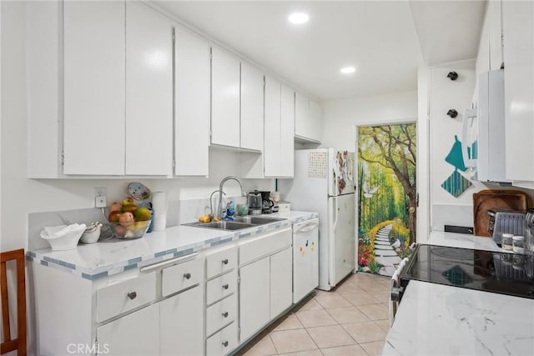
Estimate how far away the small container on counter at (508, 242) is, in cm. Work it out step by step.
Opposite edges: (507, 233), (507, 250)
Actual size ≈ 9.9 cm
Size in the image = 250 − 233 = 17 px
Focal length ≈ 310 px
Depth = focal length × actual size ÷ size in the image = 310 × 9.9 ÷ 17 = 180.5 cm
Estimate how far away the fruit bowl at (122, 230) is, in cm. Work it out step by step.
Opposite edges: (102, 214), (151, 224)
Actual size ≈ 30.2 cm
Size in the image = √((151 − 102)² + (224 − 214)²) = 50 px
Depth = focal length × actual size ÷ size in the image = 310 × 30.2 ÷ 50 = 187.2 cm
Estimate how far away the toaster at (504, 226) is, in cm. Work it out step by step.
Opposite edges: (488, 227), (524, 227)
Actual size ≈ 22.9 cm
Size in the image = 524 − 488 = 36 px
Depth = focal length × actual size ÷ size in the image = 310 × 22.9 ÷ 36 = 197.2 cm
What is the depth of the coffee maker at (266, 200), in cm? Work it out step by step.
Opposite edges: (266, 191), (268, 213)
Actual size ≈ 25.2 cm
Size in the image = √((268 − 266)² + (213 − 191)²) = 22 px
Depth = focal length × actual size ÷ size in the image = 310 × 25.2 ÷ 22 = 355.1 cm
